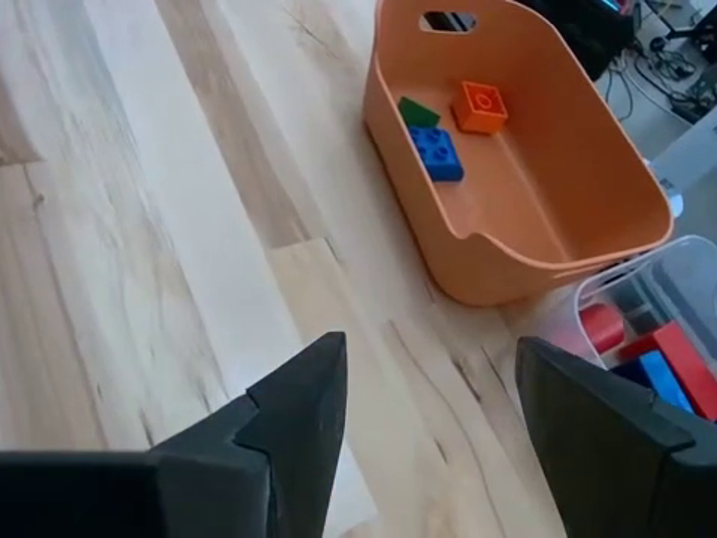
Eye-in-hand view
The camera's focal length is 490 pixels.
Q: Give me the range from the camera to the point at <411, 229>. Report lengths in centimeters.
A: 31.6
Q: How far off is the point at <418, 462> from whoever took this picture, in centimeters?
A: 24.5
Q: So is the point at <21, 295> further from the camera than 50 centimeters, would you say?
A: no
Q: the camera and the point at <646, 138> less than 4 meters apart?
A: yes
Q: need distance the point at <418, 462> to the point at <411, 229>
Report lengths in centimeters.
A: 14.3
